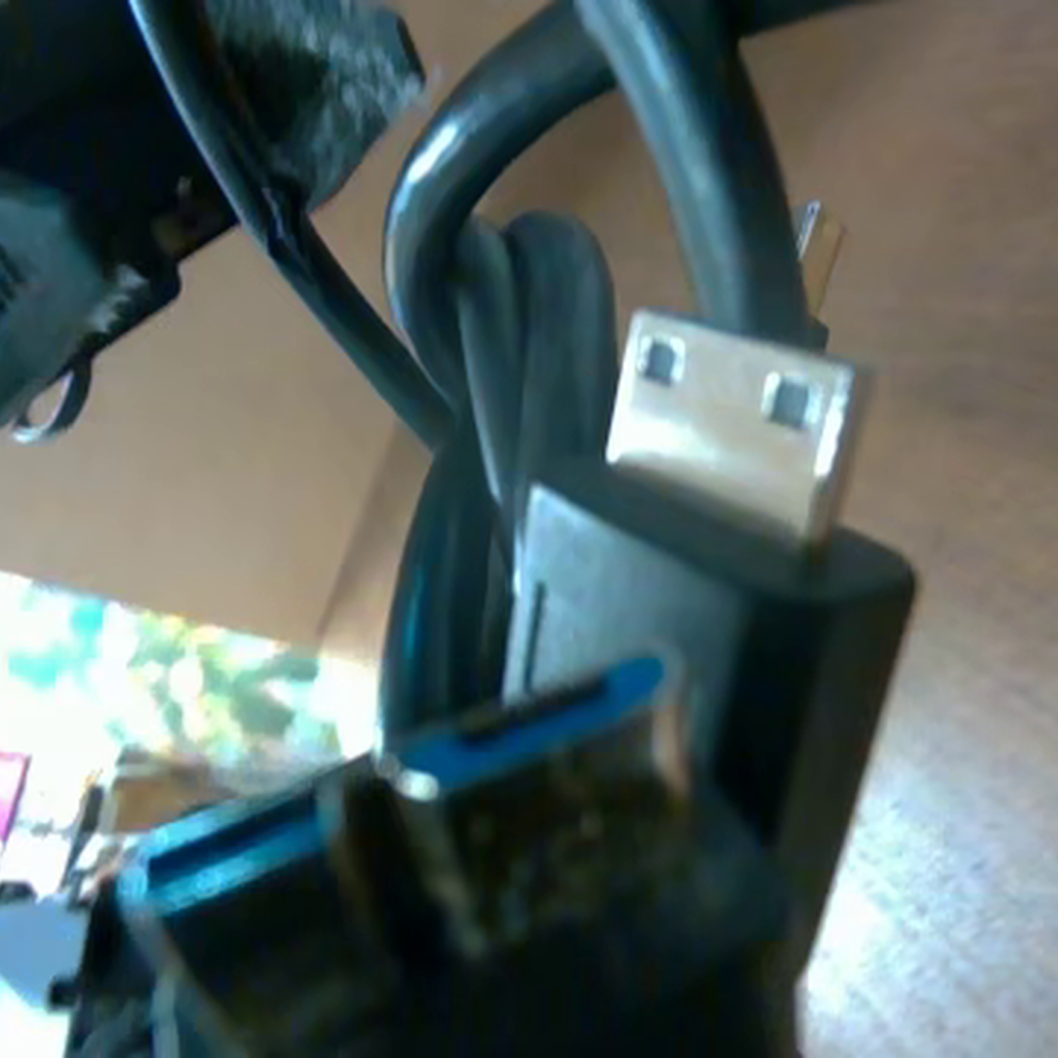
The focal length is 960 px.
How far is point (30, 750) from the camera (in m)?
2.32
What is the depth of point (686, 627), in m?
0.09
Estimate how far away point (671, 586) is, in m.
0.09
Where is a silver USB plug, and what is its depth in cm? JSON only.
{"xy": [727, 412], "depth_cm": 9.1}
